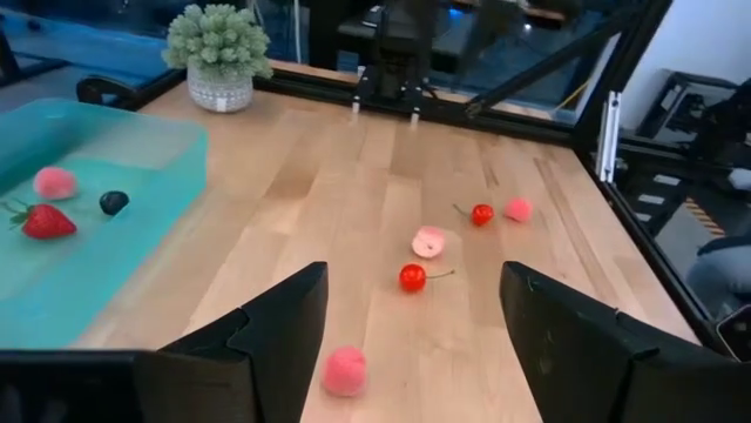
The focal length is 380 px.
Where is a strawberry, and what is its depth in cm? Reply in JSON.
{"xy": [48, 225], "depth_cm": 33.2}
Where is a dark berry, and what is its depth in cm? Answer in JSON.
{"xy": [113, 200], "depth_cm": 36.9}
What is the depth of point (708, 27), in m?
2.529
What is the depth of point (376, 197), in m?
0.479
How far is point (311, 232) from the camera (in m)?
0.409
